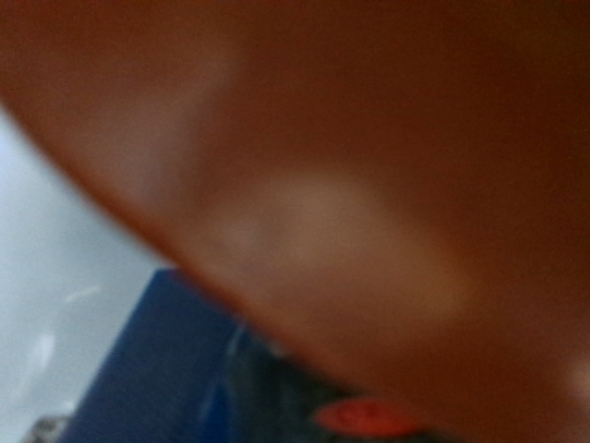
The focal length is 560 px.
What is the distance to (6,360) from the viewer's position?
0.306 metres

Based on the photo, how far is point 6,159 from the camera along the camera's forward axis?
316 mm

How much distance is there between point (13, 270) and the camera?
0.311 metres

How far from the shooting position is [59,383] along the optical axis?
0.990 ft
